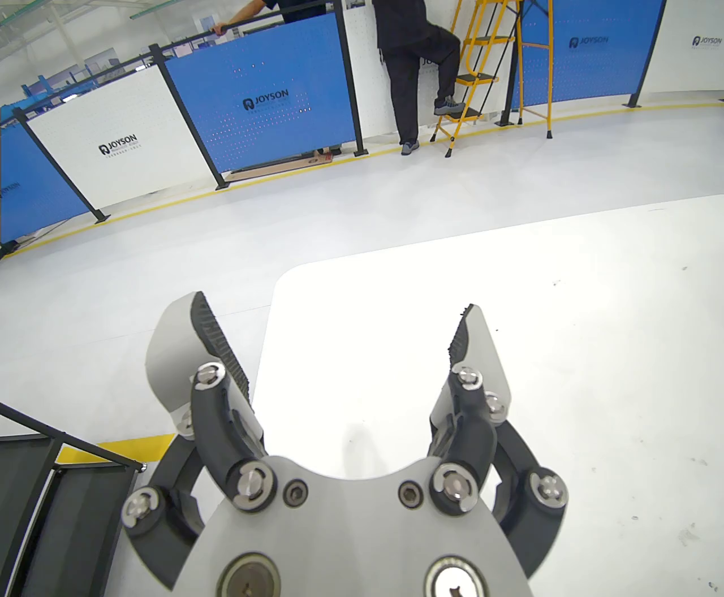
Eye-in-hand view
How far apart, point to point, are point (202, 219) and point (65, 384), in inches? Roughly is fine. 58in
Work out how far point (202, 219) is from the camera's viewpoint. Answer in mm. 2195mm
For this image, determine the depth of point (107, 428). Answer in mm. 1069mm
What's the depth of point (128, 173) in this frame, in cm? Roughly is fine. 236cm
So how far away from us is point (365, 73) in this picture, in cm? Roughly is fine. 217cm
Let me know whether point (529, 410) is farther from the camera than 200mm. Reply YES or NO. YES
